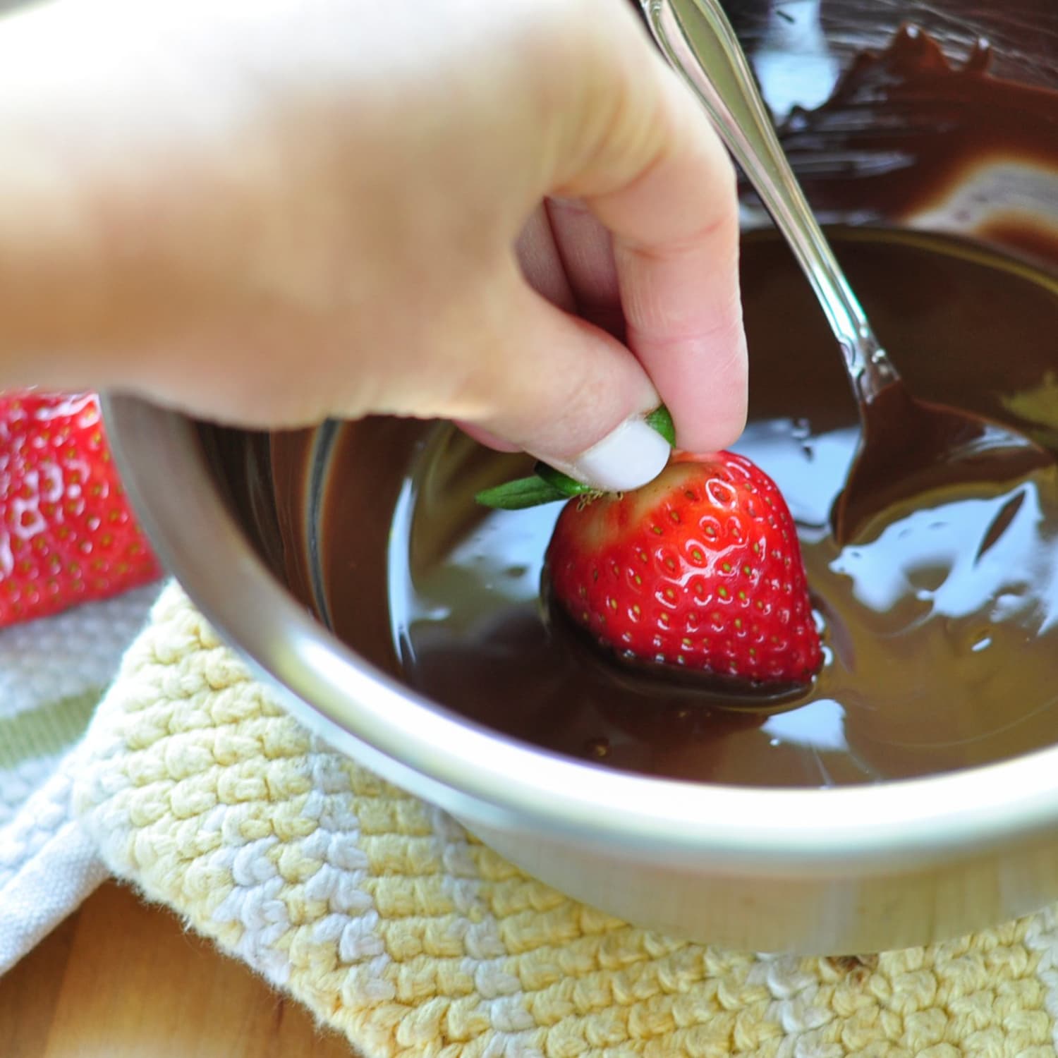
[request] How far should the jaws open to grab the red strawberry at pixel (691, 573)?
1. 0.037 m
2. 0.053 m
[reply] 1
[request] Give me the direct distance from the red strawberry at pixel (691, 573) to the green strawberry stem at pixel (554, 478).
1. 0.012 m
2. 0.023 m
[reply] 2
[request] What does the green strawberry stem at pixel (554, 478) measure lengthwise? (Unit: m)
[reply] 0.029 m
